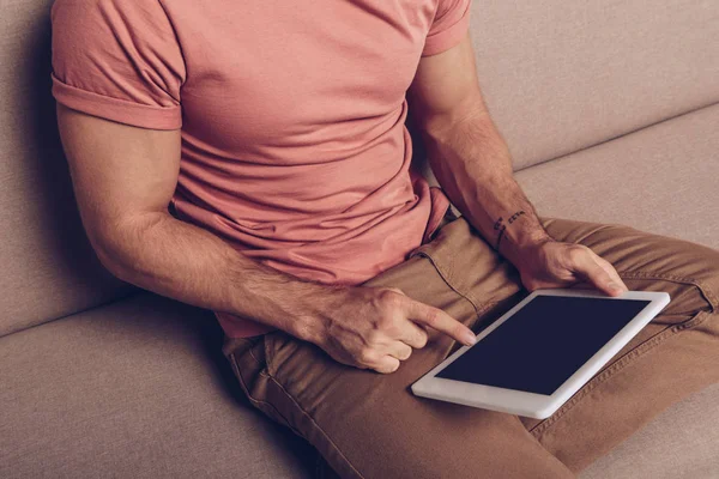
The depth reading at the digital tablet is 1146 mm.
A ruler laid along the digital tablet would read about 270 mm.
